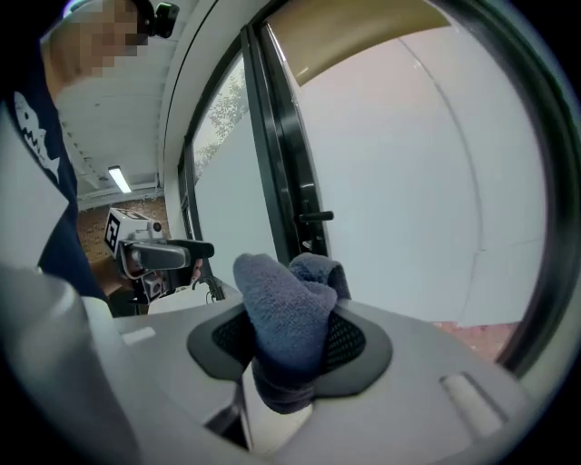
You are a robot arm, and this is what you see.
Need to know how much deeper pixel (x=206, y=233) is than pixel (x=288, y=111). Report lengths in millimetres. 1045
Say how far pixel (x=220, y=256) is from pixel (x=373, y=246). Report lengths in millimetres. 1317
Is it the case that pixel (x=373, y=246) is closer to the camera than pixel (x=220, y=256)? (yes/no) yes
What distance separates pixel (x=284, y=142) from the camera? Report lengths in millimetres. 425
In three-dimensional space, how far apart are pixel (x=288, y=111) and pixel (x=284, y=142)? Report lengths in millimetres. 120
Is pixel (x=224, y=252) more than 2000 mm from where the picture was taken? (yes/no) no
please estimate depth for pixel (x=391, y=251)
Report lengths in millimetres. 306
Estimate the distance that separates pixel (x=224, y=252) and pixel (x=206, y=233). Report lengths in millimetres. 520
